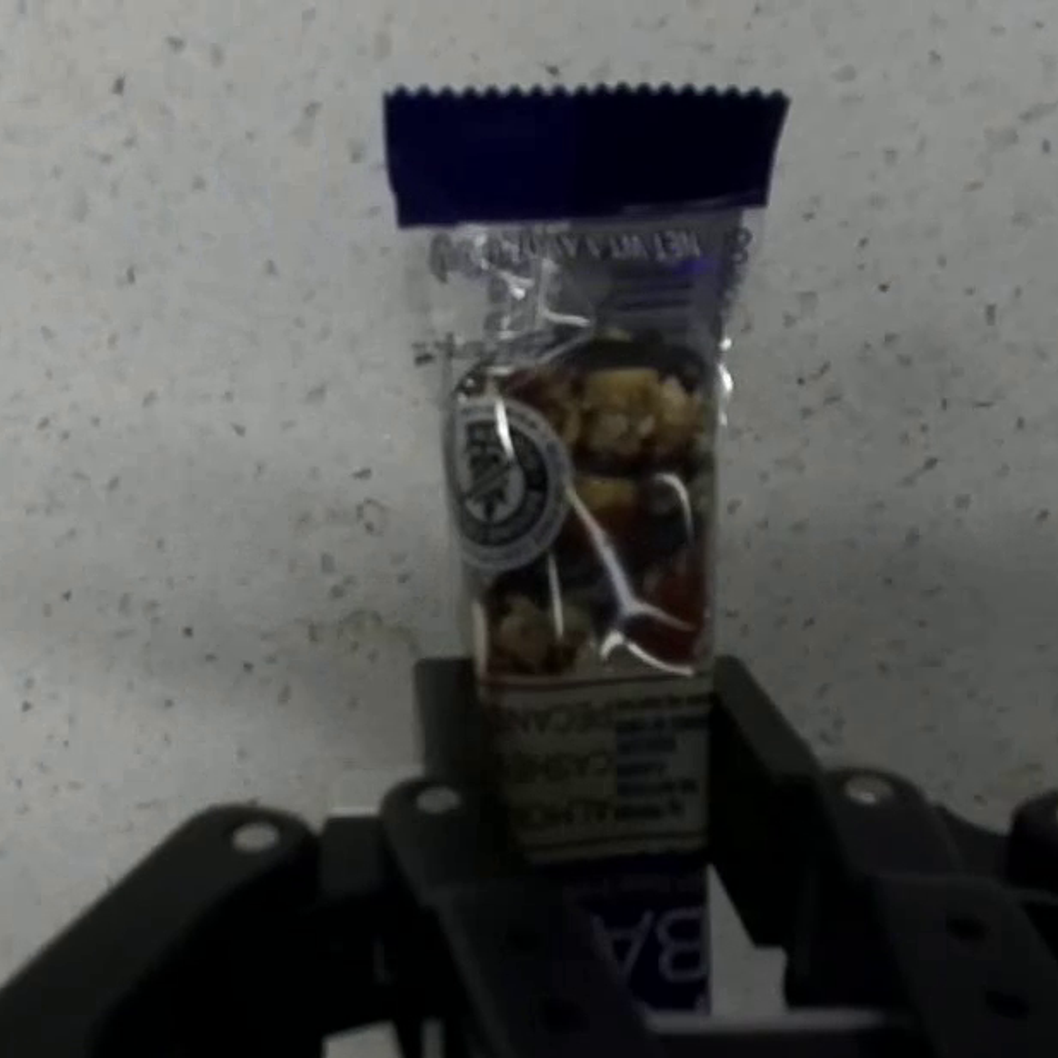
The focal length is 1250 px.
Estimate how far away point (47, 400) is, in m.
0.217
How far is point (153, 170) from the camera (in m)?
0.203
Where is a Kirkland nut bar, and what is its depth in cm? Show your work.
Location: (575, 191)
Endpoints: (556, 859), (586, 90)
Size in the image = sqrt((586 - 556)^2 + (859 - 90)^2) = 770 px
True size ≈ 8.8 cm
Depth = focal length * true size / size in the image = 1250 * 8.8 / 770 = 14.3 cm
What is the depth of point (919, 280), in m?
0.208
